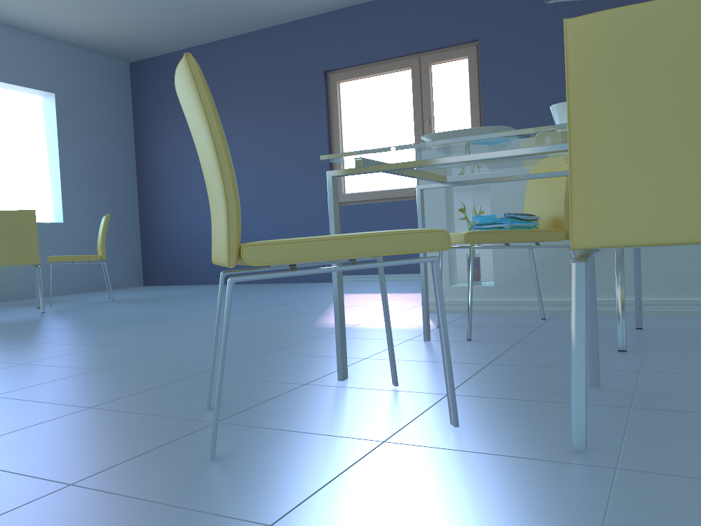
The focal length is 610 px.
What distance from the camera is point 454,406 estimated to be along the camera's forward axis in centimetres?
115

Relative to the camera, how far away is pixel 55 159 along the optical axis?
6.06 meters

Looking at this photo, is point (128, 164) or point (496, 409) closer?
point (496, 409)

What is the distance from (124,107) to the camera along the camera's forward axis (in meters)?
6.78

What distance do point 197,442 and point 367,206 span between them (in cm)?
452

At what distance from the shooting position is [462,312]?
2920 millimetres

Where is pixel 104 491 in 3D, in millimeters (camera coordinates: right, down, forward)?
(-379, 352, 949)

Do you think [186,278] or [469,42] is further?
[186,278]

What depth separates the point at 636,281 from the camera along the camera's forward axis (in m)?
2.16

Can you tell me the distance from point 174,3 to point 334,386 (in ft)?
15.6

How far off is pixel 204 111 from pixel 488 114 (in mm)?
4310

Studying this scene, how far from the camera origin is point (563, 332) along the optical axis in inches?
86.9

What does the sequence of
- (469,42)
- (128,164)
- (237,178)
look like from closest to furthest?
(469,42), (237,178), (128,164)

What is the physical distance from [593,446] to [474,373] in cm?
60

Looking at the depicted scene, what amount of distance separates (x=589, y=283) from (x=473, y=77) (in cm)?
408

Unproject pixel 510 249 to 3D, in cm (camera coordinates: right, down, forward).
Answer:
(73, -6, 281)

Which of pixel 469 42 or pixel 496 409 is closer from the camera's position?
pixel 496 409

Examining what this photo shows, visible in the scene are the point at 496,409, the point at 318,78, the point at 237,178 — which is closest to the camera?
the point at 496,409

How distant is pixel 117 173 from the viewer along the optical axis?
667cm

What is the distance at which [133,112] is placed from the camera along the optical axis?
6.88 meters

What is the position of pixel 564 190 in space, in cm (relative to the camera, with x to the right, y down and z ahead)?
(77, -26, 221)

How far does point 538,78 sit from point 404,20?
130 centimetres

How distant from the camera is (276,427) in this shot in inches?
48.5
